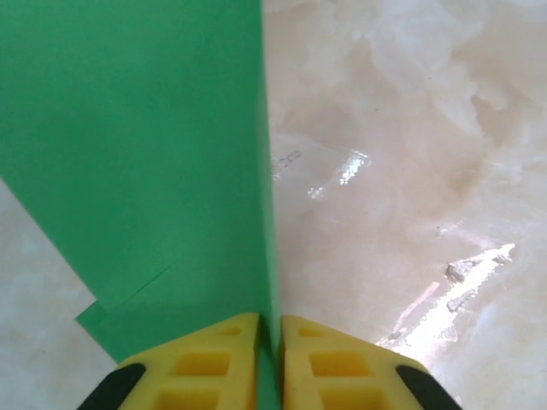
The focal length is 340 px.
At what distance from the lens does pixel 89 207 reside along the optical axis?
12.0 cm

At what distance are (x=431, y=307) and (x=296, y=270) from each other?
0.048 m

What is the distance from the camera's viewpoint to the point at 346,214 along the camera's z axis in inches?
4.60

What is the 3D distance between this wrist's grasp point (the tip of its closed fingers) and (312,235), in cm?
3.7

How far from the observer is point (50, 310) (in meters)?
0.119

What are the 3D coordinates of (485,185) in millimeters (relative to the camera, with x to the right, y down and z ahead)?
(76, -8, 116)

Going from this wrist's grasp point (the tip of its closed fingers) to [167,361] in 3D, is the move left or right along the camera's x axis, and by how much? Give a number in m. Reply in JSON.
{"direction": "left", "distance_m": 0.021}

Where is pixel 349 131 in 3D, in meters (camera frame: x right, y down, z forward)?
(0.029, -0.027, 0.119)

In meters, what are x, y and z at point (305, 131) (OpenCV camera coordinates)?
(0.013, -0.027, 0.119)

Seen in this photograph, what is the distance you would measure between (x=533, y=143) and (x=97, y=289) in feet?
0.529

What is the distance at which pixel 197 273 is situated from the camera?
117 mm

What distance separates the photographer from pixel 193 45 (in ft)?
0.399

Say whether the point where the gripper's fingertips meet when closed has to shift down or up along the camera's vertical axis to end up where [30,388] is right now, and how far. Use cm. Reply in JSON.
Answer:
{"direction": "down", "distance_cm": 2.9}

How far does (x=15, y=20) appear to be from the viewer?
0.124 metres

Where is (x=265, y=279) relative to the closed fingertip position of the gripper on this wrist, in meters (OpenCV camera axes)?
(-0.002, -0.009, 0.022)

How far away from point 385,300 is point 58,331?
115 millimetres

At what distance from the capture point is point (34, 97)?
12.2 cm

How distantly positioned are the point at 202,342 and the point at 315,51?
10.3cm

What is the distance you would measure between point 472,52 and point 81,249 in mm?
156

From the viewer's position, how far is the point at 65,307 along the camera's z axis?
0.389 ft

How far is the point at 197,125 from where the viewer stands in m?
0.120
